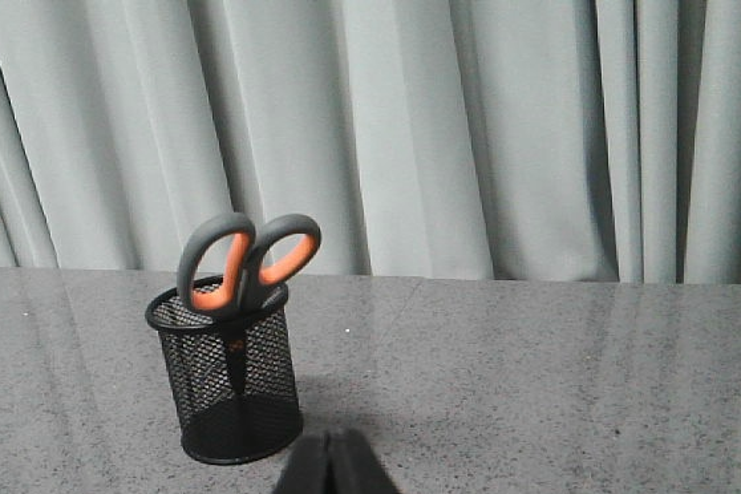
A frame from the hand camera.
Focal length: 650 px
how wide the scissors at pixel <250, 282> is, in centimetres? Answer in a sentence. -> It measures about 6.8 cm.
